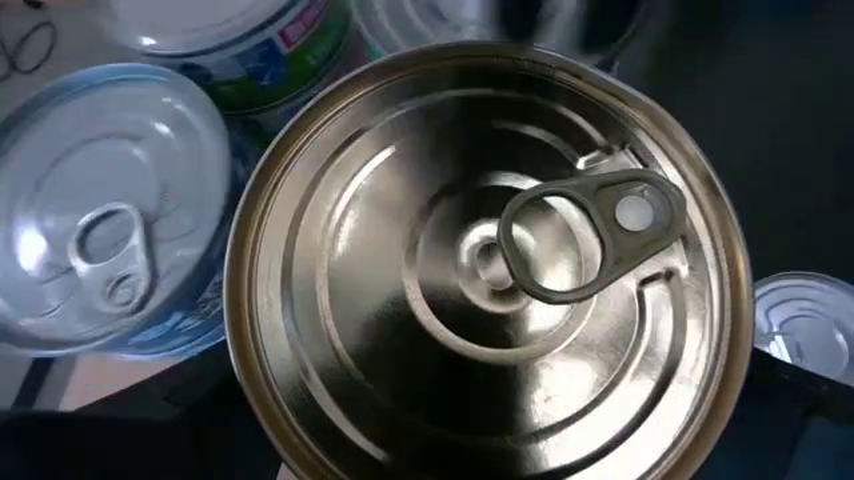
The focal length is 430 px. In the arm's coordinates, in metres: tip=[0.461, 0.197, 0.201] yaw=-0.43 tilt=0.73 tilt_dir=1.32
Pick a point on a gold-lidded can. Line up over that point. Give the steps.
Gold-lidded can: pixel (482, 267)
Where the gripper would land: (470, 319)
Offset right in the picture ≈ 0.005 m
Offset up in the picture ≈ 0.003 m
Picture right, in the arm's axes = (cos(yaw), sin(yaw)) = (cos(-0.43), sin(-0.43)) = (0.909, -0.417)
Picture up, in the arm's axes = (-sin(yaw), cos(yaw)) = (0.417, 0.909)
Move = offset right × picture right + offset up × picture up = 0.005 × (0.909, -0.417) + 0.003 × (0.417, 0.909) = (0.006, 0.001) m
Target = tip + move = (0.461, 0.197) + (0.006, 0.001) = (0.467, 0.198) m
Length of the move = √(0.006² + 0.001²) = 0.006 m
Lined up before the move (within 0.02 m)? 0.006 < 0.02, so yes
